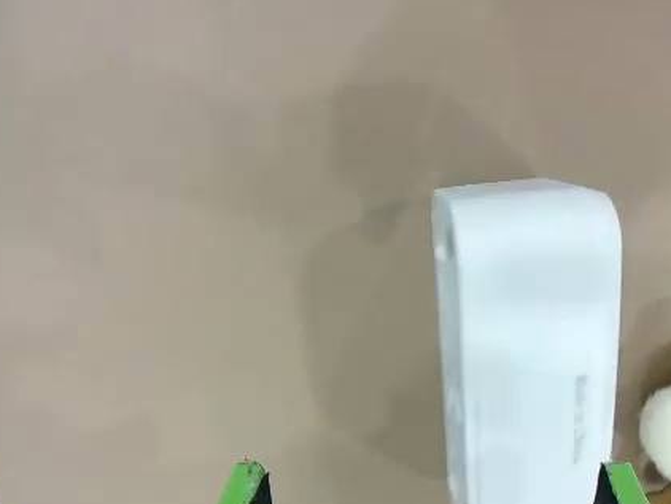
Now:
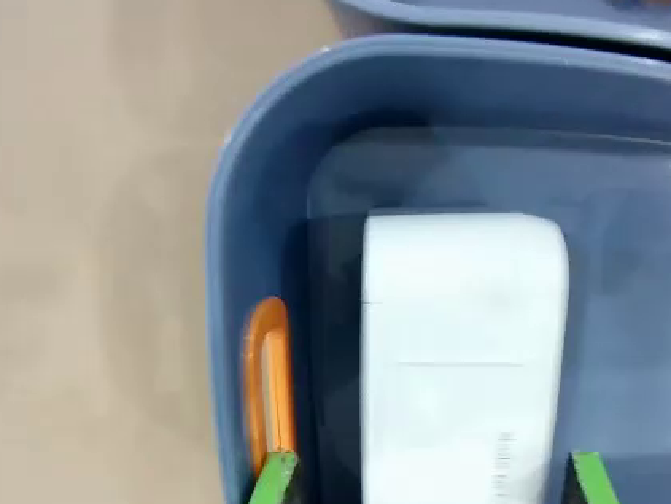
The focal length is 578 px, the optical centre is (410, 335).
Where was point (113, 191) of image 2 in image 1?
out of view
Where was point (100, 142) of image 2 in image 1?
out of view
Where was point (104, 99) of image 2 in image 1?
out of view
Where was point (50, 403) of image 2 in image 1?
out of view
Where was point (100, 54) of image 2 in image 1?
out of view
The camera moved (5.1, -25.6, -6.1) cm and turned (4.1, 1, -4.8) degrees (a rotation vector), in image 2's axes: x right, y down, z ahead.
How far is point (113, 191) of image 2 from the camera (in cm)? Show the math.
Match in image 1: out of view, so can't triangulate
Estimated depth ≈ 20.1 cm
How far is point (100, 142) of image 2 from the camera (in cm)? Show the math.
Match in image 1: out of view, so can't triangulate
Estimated depth ≈ 19.5 cm
